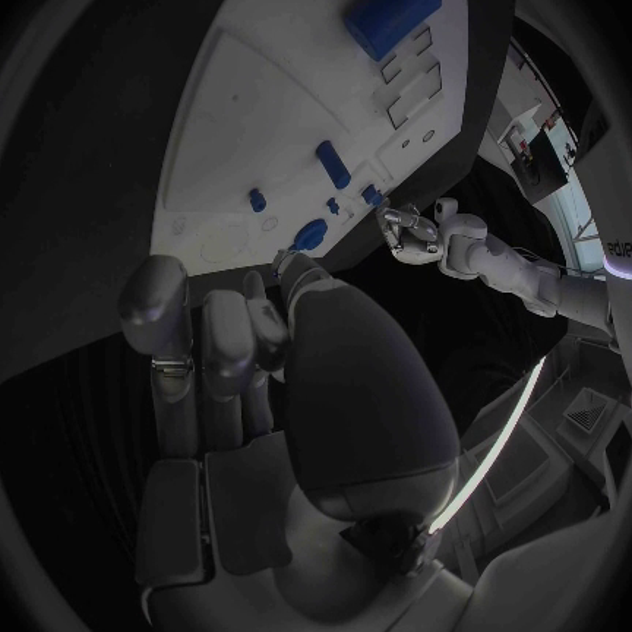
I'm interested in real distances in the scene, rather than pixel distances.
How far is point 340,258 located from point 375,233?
132 mm

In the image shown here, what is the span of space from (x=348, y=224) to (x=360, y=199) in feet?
0.315

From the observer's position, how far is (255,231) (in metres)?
0.241

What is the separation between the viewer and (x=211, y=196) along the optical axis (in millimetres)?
134

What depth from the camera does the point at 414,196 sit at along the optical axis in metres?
0.469

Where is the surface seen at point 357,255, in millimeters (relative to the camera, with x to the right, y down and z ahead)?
(161, -185, 730)

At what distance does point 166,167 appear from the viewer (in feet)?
0.324

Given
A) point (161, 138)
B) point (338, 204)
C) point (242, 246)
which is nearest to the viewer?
point (161, 138)

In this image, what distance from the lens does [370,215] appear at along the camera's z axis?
430mm

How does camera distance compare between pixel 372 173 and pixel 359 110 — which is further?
pixel 372 173

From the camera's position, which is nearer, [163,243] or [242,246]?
[163,243]

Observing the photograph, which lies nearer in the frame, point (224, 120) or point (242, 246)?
point (224, 120)

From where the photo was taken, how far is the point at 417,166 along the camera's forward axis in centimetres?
30.7

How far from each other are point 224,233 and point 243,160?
3.77 inches

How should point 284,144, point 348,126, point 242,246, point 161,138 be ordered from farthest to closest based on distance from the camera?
1. point 242,246
2. point 348,126
3. point 284,144
4. point 161,138

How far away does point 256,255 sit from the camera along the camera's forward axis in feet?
0.967

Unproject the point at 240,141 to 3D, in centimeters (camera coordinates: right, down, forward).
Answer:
(-5.1, -9.8, 10.9)

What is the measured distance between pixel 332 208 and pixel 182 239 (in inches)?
8.18

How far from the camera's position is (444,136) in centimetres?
24.6

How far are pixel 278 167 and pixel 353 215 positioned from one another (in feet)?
0.819

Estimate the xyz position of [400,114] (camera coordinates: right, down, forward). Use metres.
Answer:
(0.088, -0.163, 0.150)

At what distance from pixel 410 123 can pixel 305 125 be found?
0.158 meters

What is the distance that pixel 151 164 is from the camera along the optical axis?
0.302 feet
